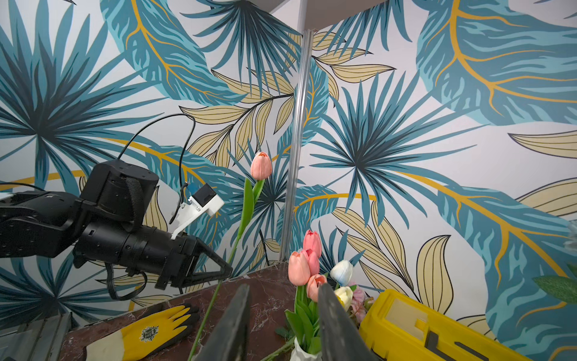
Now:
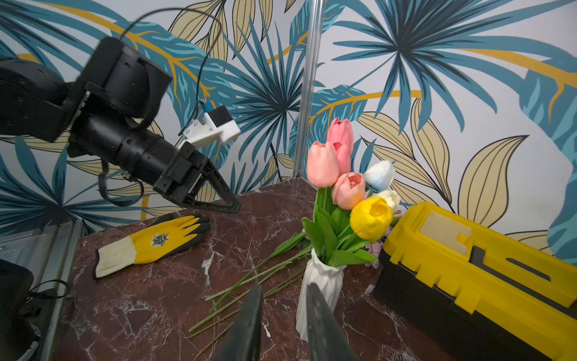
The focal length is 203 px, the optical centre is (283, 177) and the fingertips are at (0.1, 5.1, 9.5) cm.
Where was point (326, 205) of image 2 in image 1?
[304, 298]
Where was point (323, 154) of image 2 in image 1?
[298, 262]
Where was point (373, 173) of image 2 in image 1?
[337, 270]
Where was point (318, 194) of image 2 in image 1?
[297, 289]
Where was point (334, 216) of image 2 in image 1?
[310, 307]
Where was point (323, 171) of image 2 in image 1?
[299, 274]
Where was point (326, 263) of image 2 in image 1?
[306, 351]
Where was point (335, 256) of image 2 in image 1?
[312, 343]
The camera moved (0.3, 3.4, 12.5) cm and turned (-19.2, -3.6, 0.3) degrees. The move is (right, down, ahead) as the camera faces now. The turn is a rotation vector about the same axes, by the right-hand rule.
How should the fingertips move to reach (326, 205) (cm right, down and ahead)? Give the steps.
In image 1: (304, 298)
Lens distortion: small, but non-square pixels can throw off triangulation
Estimated depth ≈ 24.3 cm
Right of the camera ≈ 5.1 cm
Down from the camera ≈ 3.1 cm
From the fingertips = (right, down, depth) - fingertips = (5.1, 3.1, 24.3) - (0.1, 5.1, 9.5) = (5.0, -2.0, 14.8) cm
Would the fingertips close on that exact spot? no
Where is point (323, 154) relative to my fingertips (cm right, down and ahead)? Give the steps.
In image 1: (298, 262)
Lens distortion: small, but non-square pixels can throw off triangulation
Estimated depth ≈ 20.3 cm
Right of the camera = (x - centre x) * depth / focal length = (323 - 283) * 20.3 / 203 = 4.0 cm
Down from the camera = (y - centre y) * depth / focal length = (154 - 177) * 20.3 / 203 = -2.3 cm
From the fingertips = (right, down, depth) - fingertips = (4.0, -2.3, 20.3) - (0.1, 5.1, 9.5) = (3.9, -7.4, 10.8) cm
Would the fingertips close on that exact spot? no
